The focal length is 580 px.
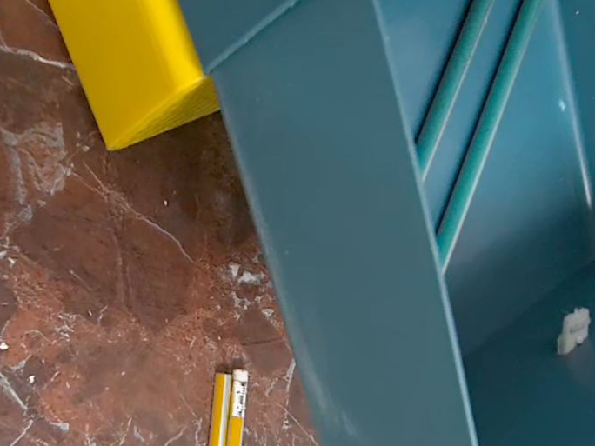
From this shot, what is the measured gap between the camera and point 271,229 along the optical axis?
171mm

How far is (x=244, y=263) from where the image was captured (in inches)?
10.55

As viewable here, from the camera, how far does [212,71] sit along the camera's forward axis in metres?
0.169

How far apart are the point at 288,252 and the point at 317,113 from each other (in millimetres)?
38

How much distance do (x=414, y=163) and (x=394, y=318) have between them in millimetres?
36

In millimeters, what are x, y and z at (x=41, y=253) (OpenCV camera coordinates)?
(-98, 10, 210)

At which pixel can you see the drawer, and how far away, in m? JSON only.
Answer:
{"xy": [335, 249], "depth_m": 0.155}

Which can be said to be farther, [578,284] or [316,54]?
[578,284]

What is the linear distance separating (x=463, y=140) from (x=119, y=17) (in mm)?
133

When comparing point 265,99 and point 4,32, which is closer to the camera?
point 265,99

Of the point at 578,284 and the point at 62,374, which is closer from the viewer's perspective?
the point at 62,374

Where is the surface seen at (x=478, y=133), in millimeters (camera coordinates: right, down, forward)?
(65, -29, 247)

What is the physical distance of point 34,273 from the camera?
20.6 cm

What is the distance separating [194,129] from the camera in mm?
262

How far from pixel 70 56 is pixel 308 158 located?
129 mm

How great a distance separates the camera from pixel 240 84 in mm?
162

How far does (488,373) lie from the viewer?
0.709 ft

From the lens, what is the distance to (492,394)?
202 mm
